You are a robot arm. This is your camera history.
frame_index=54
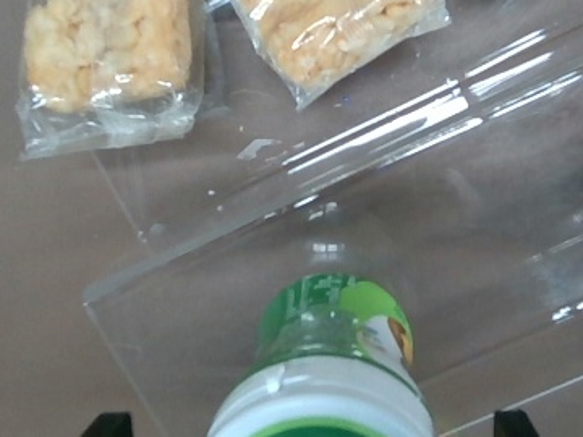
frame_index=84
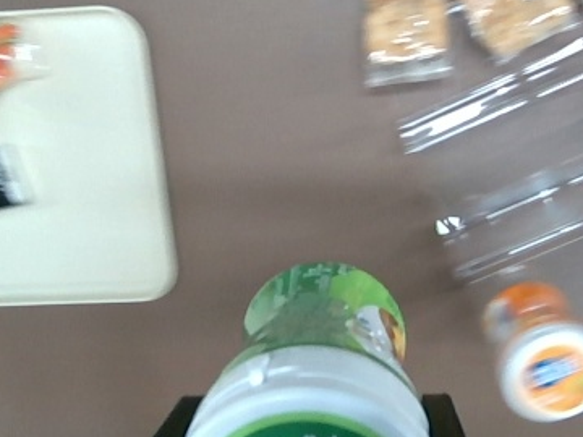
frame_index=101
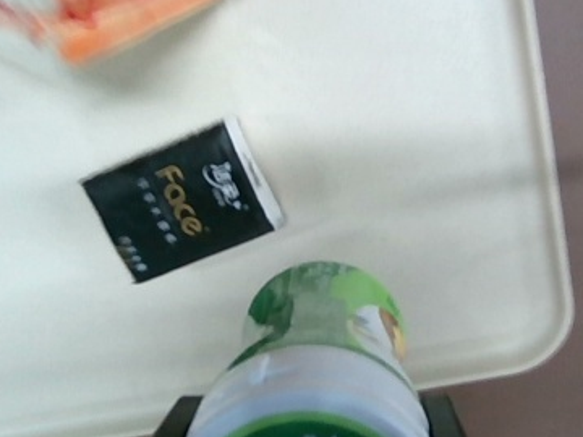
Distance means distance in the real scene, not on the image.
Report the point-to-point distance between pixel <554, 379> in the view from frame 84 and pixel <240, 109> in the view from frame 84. About 0.344 m.
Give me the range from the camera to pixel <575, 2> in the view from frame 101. Close to 0.261 m.
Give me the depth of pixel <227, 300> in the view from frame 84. Its depth is about 0.604 m.
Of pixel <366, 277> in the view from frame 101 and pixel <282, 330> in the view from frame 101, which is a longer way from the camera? Pixel <366, 277> in the view from frame 101 is further away.
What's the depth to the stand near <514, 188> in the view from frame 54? It's 0.250 m away.
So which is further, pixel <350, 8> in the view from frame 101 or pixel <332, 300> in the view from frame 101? Pixel <350, 8> in the view from frame 101.
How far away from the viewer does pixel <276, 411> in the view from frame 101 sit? Pixel <276, 411> in the view from frame 101 sits about 0.120 m away.
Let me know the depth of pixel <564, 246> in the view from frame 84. The depth is 0.546 m.
